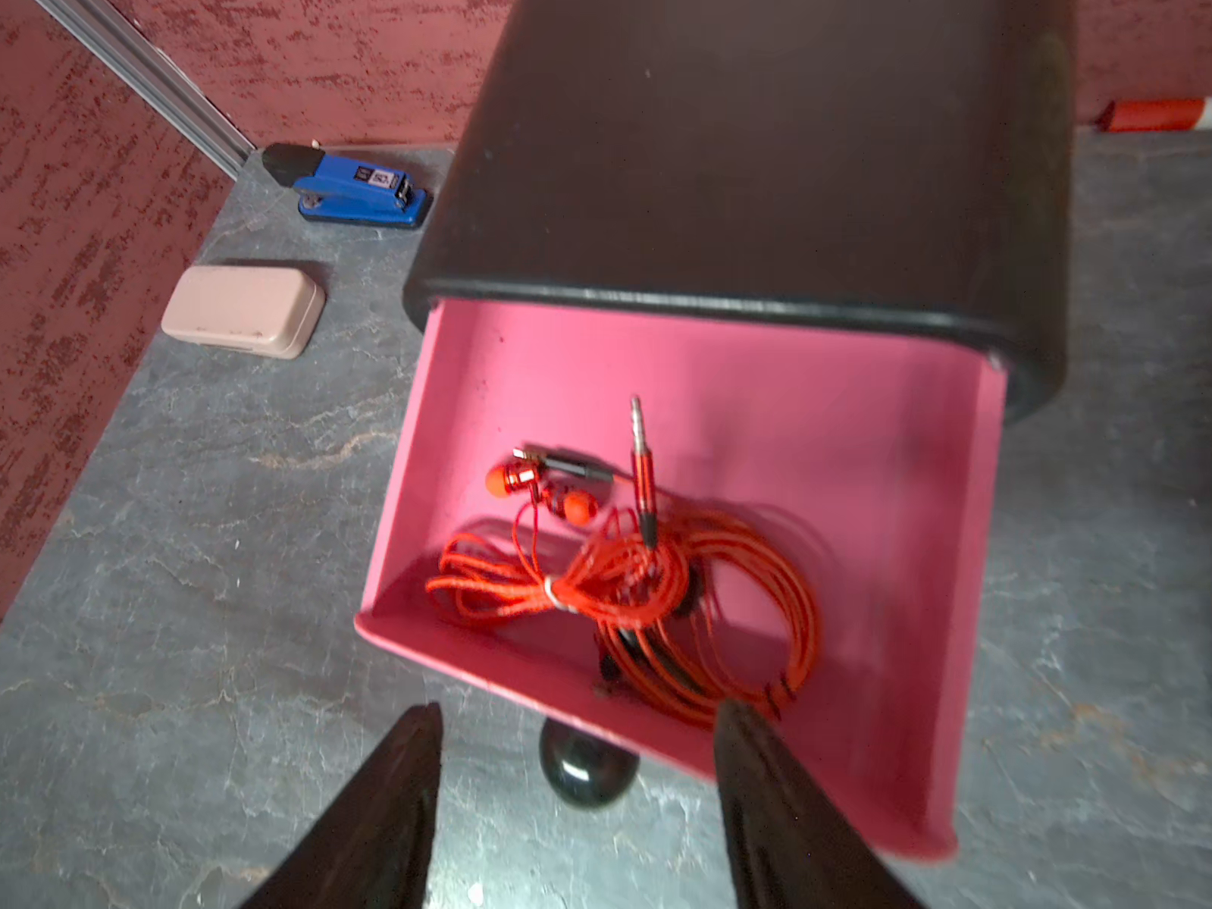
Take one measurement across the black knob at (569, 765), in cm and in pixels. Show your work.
Real span ~ 2.6 cm
Edge pixels: (539, 753), (626, 788)
Span in pixels = sqrt((626 - 539)**2 + (788 - 753)**2) = 94 px
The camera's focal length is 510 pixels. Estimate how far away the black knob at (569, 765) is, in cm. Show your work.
Depth = focal length * real span / span in pixels = 510 * 2.6 / 94 = 14.1 cm
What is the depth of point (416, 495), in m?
0.187
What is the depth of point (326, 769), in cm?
32.1
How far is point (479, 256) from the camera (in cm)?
16.0
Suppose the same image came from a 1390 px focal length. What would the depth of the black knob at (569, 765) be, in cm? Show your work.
Depth = focal length * real span / span in pixels = 1390 * 2.6 / 94 = 38.4 cm
